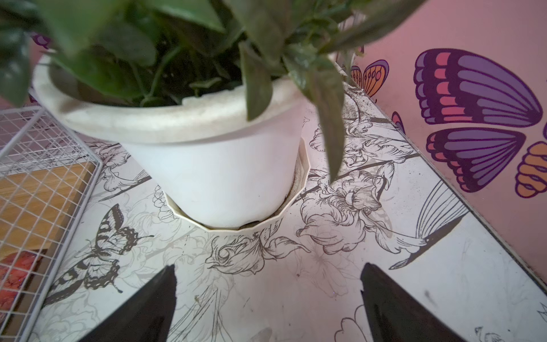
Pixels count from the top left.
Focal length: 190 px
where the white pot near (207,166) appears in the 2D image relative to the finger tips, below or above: above
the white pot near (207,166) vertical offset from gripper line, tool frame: 4.4 centimeters up
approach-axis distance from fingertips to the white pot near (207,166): 2.7 centimeters
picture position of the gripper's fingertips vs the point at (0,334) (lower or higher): higher
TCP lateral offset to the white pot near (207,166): 3.3 centimeters left
